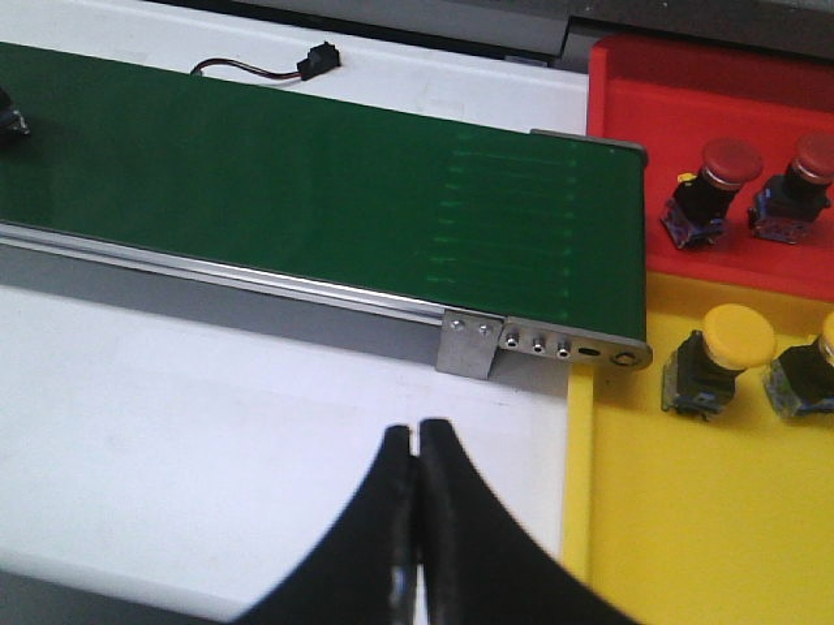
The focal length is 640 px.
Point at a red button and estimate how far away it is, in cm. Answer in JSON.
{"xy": [731, 159], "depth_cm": 40.9}
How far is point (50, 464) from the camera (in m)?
0.362
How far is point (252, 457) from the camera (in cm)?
36.9
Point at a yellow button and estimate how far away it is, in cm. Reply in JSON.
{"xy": [739, 337], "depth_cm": 33.5}
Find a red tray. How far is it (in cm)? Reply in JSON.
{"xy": [670, 97], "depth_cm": 56.3}
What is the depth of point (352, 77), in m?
0.568
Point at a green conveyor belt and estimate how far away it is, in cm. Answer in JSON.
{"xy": [450, 214], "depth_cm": 38.7}
